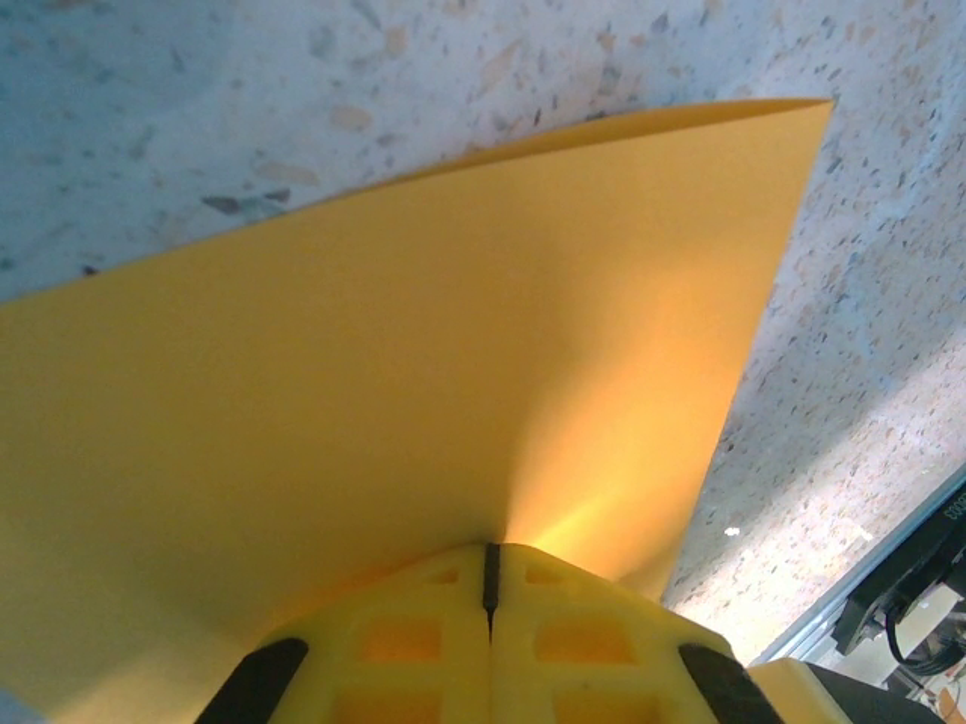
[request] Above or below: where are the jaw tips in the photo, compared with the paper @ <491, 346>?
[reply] The jaw tips appear below the paper @ <491, 346> in the photo.
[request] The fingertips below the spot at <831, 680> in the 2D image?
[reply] No.
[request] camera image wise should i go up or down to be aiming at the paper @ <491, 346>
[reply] Head up to aim at the paper @ <491, 346>.
